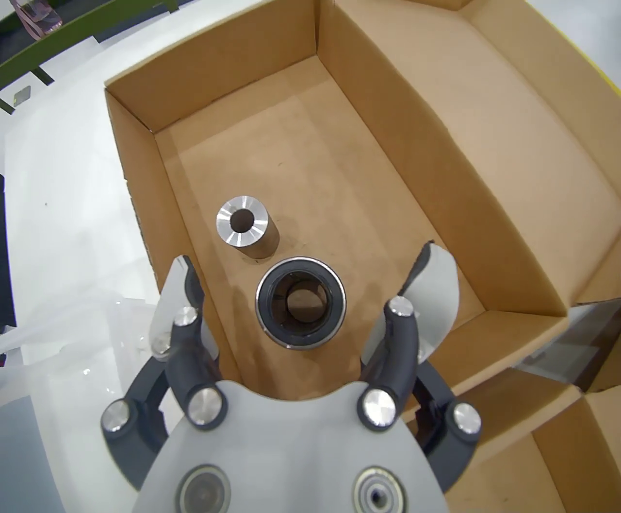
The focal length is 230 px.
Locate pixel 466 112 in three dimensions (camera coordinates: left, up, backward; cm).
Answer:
(-11.5, 9.5, -15.4)

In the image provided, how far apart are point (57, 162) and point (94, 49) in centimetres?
164.2

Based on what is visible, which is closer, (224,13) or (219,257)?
(219,257)

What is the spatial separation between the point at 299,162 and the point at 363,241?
9.6 centimetres

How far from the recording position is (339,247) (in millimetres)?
199

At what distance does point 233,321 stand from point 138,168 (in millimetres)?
149

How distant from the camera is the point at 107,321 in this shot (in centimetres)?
21.2

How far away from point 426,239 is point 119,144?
0.259 m

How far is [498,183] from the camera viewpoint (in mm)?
134

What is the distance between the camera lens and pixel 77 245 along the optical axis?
23.3 centimetres

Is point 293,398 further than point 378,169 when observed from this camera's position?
No

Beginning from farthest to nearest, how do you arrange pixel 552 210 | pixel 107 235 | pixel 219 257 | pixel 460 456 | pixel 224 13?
pixel 224 13 → pixel 107 235 → pixel 219 257 → pixel 552 210 → pixel 460 456

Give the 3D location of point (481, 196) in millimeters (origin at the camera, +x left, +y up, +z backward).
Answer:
(-111, 32, -139)

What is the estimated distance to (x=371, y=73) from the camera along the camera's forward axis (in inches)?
7.07

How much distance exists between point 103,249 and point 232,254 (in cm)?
14.1

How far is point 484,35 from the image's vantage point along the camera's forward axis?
23.6cm

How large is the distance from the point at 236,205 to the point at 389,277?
13.4 cm

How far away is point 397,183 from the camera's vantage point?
205 millimetres

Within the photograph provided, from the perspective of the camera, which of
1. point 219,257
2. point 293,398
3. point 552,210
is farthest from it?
point 219,257

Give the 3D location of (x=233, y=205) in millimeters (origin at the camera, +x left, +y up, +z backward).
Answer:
(50, 30, -164)

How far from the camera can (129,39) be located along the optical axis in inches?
11.49

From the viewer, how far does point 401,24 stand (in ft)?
0.611
